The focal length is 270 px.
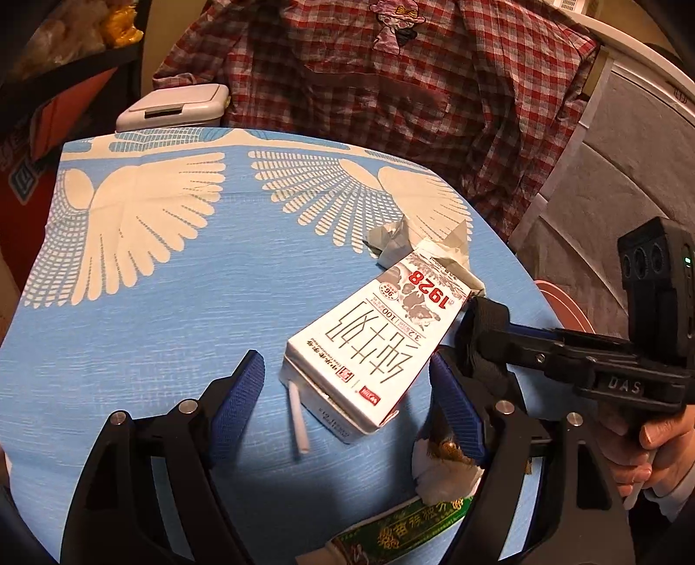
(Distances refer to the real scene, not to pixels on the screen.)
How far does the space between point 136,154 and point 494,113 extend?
0.555 meters

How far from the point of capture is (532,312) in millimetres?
216

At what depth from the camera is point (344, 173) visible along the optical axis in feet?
0.877

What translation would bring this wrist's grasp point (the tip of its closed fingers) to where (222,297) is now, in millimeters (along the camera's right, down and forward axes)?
(-73, -27, 13)

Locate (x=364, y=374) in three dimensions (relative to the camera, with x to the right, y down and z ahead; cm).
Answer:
(0.6, 3.5, 9.8)

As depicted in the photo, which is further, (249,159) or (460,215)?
(460,215)

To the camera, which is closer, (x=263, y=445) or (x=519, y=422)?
(x=519, y=422)

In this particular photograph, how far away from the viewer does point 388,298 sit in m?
0.131

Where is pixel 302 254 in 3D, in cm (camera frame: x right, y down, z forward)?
(-3.3, -2.0, 18.7)

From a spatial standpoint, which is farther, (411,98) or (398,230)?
(411,98)

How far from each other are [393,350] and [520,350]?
7.9cm

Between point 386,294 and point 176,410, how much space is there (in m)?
0.107

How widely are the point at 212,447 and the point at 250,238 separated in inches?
5.78

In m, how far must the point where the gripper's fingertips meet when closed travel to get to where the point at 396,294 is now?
0.039

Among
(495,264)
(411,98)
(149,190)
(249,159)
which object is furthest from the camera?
(411,98)

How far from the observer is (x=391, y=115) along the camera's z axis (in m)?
0.479

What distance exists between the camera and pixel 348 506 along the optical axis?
0.090 meters

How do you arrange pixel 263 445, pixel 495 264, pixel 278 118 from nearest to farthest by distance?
pixel 263 445 < pixel 495 264 < pixel 278 118

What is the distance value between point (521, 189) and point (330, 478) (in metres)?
0.598

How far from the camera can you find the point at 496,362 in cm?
13.1

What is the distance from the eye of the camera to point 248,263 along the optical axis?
0.546 ft

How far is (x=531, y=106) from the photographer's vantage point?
12.51 inches

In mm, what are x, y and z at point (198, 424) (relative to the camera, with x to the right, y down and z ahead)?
(-46, 44, 65)

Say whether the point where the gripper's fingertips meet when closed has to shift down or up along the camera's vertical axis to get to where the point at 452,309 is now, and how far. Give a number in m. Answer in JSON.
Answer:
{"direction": "up", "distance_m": 0.020}

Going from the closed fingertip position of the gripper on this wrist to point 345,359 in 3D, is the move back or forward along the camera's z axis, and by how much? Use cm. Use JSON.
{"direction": "back", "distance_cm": 3.0}

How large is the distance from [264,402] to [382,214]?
0.656 ft

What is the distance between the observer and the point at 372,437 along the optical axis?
117mm
